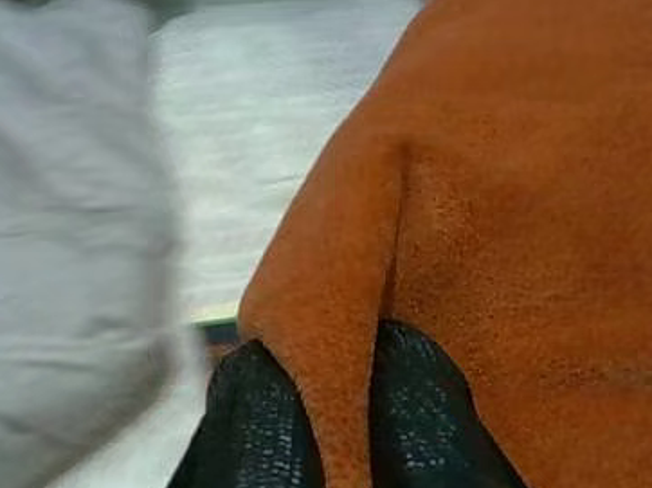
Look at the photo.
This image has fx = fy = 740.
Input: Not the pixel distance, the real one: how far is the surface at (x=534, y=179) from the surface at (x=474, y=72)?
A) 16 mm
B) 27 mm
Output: B
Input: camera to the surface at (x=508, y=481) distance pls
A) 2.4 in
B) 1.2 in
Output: A
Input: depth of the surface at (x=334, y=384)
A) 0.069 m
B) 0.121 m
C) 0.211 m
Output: A
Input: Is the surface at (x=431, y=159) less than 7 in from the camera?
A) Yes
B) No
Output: A
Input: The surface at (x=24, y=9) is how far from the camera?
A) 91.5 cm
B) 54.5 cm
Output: A
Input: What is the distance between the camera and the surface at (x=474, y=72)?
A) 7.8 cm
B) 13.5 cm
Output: B
